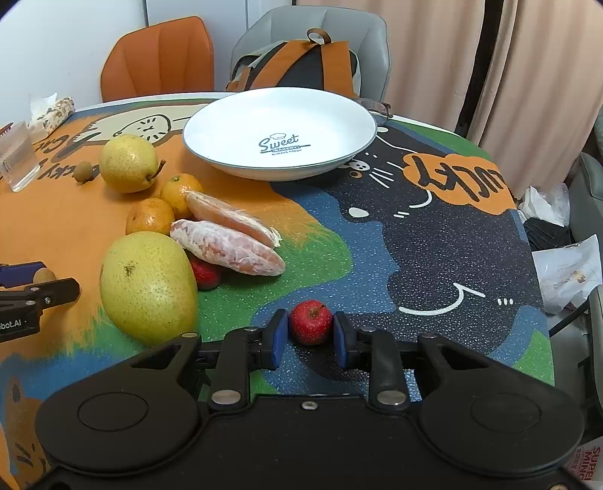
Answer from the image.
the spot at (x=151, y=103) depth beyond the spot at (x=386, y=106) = 6.4 cm
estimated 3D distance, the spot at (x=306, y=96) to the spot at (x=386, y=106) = 12.5 cm
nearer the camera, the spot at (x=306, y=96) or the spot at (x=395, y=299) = the spot at (x=395, y=299)
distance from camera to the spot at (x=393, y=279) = 20.0 cm
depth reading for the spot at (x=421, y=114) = 132.3 cm
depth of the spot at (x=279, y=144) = 30.0 cm
